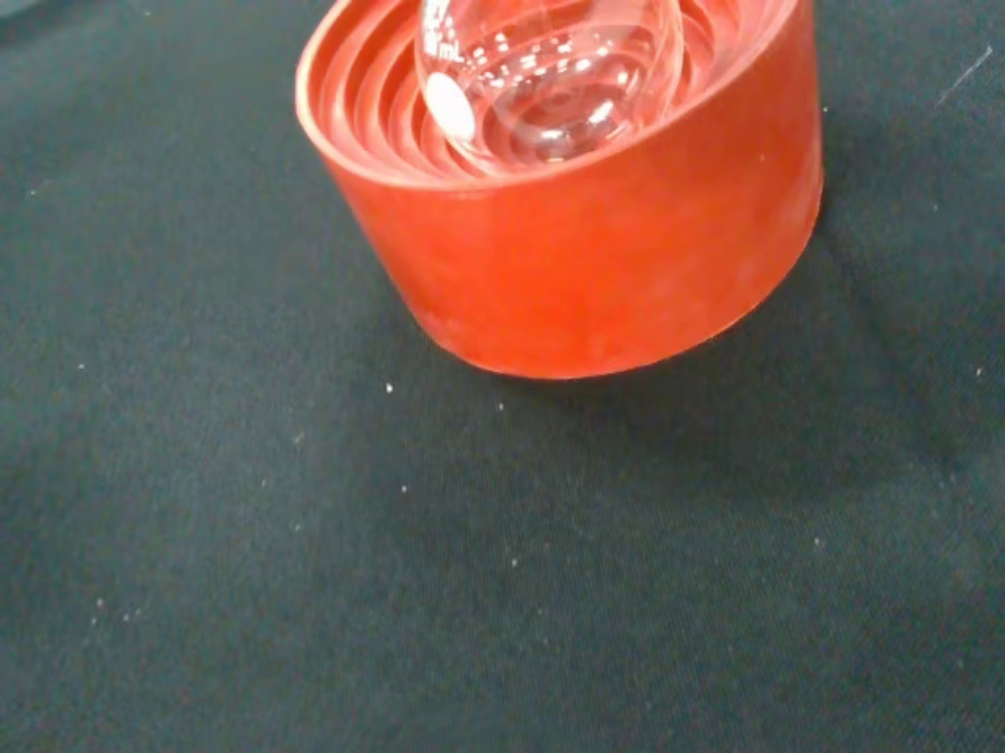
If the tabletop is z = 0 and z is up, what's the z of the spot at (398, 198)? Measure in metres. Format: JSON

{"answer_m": 0.045}

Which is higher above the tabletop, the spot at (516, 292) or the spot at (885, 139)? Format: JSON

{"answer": "spot at (516, 292)"}

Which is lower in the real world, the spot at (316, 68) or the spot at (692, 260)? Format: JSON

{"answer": "spot at (692, 260)"}

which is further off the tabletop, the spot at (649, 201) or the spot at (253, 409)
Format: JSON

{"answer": "spot at (649, 201)"}

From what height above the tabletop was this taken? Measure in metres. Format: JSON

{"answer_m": 0.138}

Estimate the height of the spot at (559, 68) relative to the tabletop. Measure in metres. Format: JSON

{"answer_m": 0.042}

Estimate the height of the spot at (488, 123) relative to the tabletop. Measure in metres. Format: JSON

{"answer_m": 0.039}

